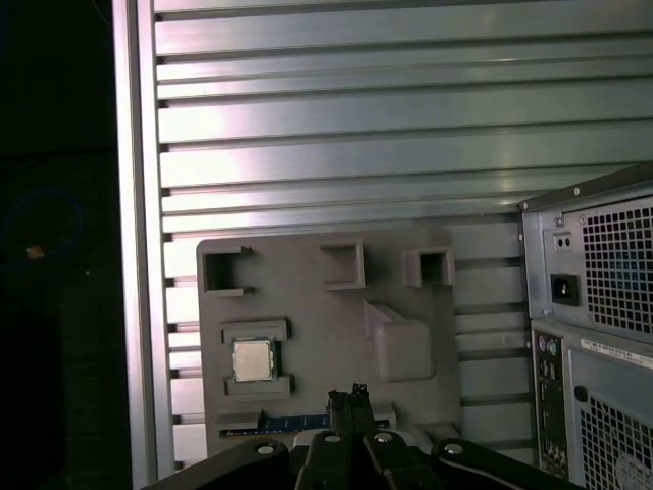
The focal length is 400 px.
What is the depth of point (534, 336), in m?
0.34
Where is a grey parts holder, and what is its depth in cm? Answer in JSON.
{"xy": [334, 319], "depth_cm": 34.7}
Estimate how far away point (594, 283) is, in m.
0.28
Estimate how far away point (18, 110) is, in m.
1.20
